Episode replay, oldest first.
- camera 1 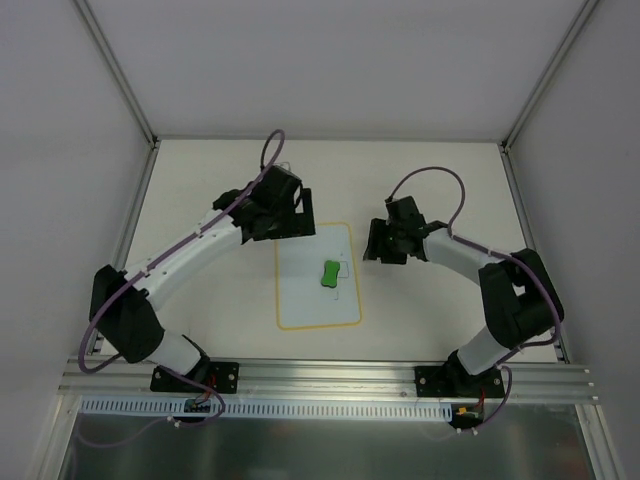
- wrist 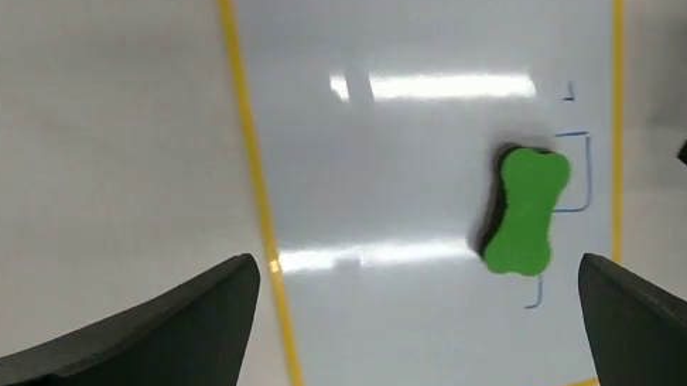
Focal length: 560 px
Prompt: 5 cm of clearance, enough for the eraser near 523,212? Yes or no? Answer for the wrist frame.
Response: Yes

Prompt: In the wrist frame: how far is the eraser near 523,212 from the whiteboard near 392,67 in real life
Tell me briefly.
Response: ~10.7 cm

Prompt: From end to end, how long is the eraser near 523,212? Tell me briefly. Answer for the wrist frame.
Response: It's 7.3 cm long.

